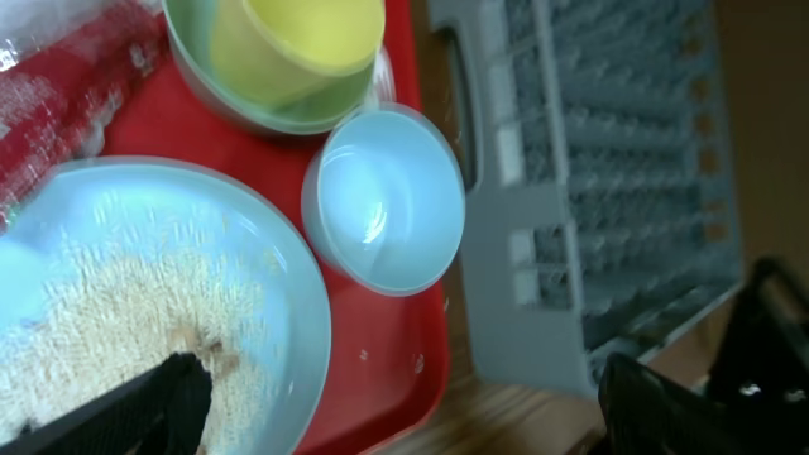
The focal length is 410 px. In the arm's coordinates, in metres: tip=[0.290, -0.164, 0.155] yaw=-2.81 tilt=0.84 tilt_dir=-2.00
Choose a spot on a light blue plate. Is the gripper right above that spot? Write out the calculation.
Light blue plate: pixel (147, 206)
Going straight down, the gripper lands at: (219, 315)
Offset right in the picture ≈ -0.038 m
Offset up in the picture ≈ 0.055 m
Picture right, in the arm's axes = (cos(yaw), sin(yaw)) = (cos(-2.81), sin(-2.81)) = (-0.946, -0.326)
Picture up, in the arm's axes = (-sin(yaw), cos(yaw)) = (0.326, -0.946)
Move = offset right × picture right + offset up × picture up = -0.038 × (-0.946, -0.326) + 0.055 × (0.326, -0.946) = (0.054, -0.040) m
New position = tip + move = (0.290, -0.164) + (0.054, -0.040) = (0.344, -0.204) m
Length of the move = √(0.054² + (-0.040)²) = 0.067 m
Lined up (within 0.02 m)? 0.067 ≥ 0.02, so no
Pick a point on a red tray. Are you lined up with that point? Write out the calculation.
Red tray: pixel (388, 367)
Going straight down, the gripper lands at: (219, 315)
Offset right in the picture ≈ 0.122 m
Offset up in the picture ≈ -0.045 m
Picture right, in the arm's axes = (cos(yaw), sin(yaw)) = (cos(-2.81), sin(-2.81)) = (-0.946, -0.326)
Picture up, in the arm's axes = (-sin(yaw), cos(yaw)) = (0.326, -0.946)
Move = offset right × picture right + offset up × picture up = 0.122 × (-0.946, -0.326) + (-0.045) × (0.326, -0.946) = (-0.130, 0.003) m
New position = tip + move = (0.290, -0.164) + (-0.130, 0.003) = (0.160, -0.161) m
Length of the move = √((-0.130)² + 0.003²) = 0.130 m
Lined up (within 0.02 m)? 0.130 ≥ 0.02, so no
